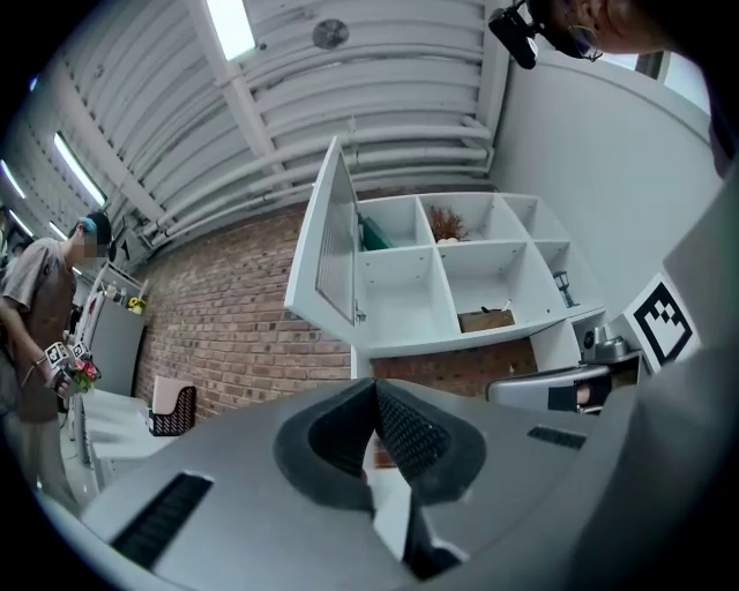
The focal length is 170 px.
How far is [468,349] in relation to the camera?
68.1cm

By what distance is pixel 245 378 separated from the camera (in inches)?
28.63

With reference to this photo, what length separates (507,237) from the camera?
25.63 inches

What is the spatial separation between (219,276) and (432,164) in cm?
185.4

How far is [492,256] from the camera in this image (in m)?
0.621

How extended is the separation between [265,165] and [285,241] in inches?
24.67

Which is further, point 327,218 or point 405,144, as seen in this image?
point 405,144

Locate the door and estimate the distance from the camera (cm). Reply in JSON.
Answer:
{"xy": [328, 249], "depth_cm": 32.7}

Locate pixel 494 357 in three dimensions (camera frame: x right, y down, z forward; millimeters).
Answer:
(537, 282, 646)

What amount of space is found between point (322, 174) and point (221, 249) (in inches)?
60.12

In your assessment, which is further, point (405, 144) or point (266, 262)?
point (405, 144)

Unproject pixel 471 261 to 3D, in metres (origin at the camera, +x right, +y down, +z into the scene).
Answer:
(0.405, -0.128, 0.646)

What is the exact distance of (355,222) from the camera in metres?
0.632

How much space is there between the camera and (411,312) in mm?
724

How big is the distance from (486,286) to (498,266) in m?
0.110

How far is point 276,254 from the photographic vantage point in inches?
42.79

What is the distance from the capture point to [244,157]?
1176mm
